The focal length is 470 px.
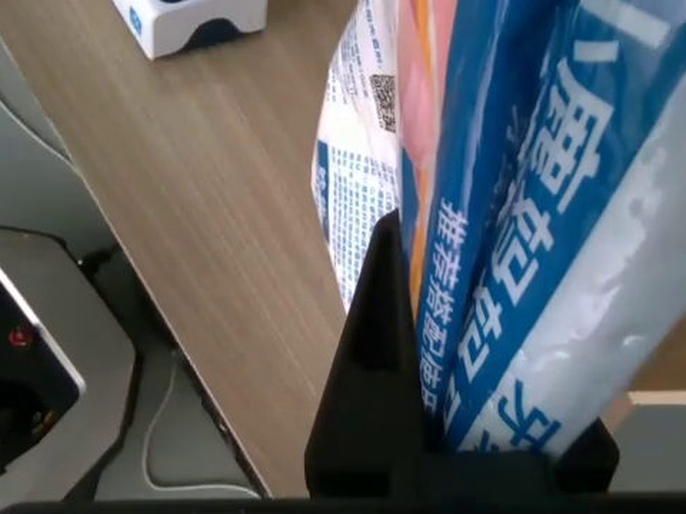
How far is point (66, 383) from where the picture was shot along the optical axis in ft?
2.66

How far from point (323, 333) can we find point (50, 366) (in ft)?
2.11

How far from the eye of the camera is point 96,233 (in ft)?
3.37

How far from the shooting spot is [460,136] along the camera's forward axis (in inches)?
2.17

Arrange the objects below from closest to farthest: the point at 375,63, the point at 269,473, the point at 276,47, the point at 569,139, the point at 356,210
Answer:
the point at 569,139 → the point at 375,63 → the point at 356,210 → the point at 269,473 → the point at 276,47

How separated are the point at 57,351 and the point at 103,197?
0.56 m

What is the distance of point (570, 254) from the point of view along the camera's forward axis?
1.90 inches

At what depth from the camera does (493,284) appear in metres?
0.06

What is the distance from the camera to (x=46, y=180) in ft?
3.35

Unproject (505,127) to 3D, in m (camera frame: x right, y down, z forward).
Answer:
(0.019, -0.015, 0.052)

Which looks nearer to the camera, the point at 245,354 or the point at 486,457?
the point at 486,457

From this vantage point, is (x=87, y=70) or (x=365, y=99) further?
(x=87, y=70)

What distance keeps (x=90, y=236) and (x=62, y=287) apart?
175mm

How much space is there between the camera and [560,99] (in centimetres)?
4.7

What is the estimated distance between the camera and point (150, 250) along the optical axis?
0.37 m

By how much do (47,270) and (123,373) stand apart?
0.759 feet

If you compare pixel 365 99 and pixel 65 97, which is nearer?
pixel 365 99

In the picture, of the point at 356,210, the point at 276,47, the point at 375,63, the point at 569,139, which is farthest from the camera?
the point at 276,47

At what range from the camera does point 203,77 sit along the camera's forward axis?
0.42m

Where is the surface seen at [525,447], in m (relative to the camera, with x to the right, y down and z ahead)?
(0.025, 0.026, 0.062)

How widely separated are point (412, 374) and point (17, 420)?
3.090 feet

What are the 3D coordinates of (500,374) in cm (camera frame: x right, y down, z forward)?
(2.1, 1.5, 6.0)

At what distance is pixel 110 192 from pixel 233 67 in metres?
0.16
